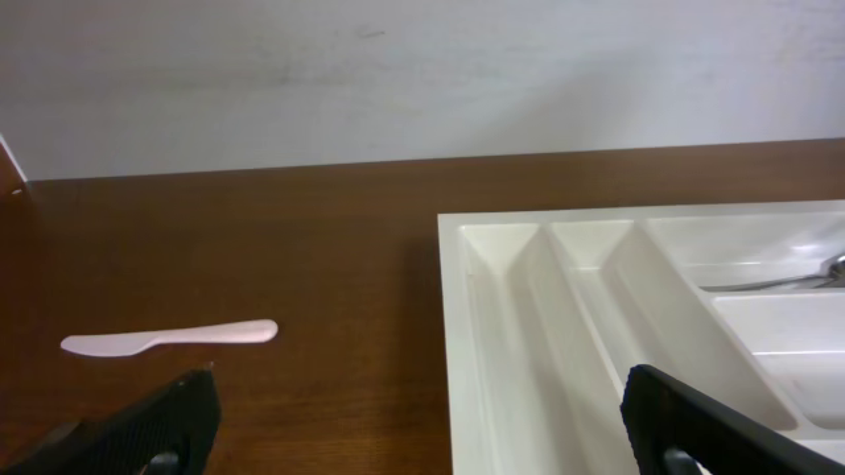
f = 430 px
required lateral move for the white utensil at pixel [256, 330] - left
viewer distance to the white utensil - 341 mm
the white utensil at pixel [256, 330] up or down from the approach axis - down
